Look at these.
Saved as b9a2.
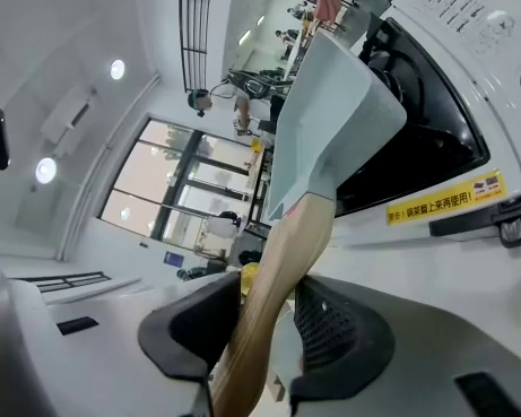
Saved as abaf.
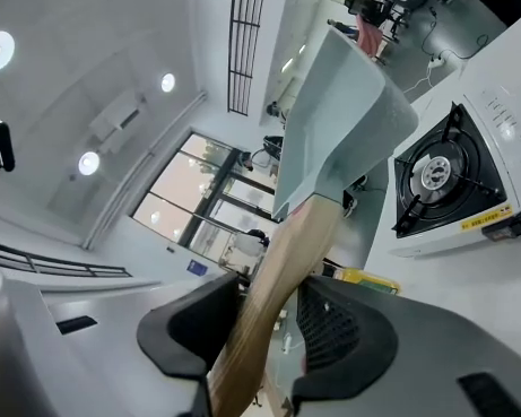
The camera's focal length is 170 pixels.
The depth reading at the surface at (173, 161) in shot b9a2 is four hundred twenty-two centimetres.
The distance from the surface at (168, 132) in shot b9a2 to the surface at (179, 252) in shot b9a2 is three hundred thirty-five centimetres.
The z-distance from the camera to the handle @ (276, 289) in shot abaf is nine centimetres.
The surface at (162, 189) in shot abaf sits four hundred thirty-five centimetres from the camera.
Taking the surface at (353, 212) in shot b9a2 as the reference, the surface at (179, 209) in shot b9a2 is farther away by three hundred eighty-seven centimetres.
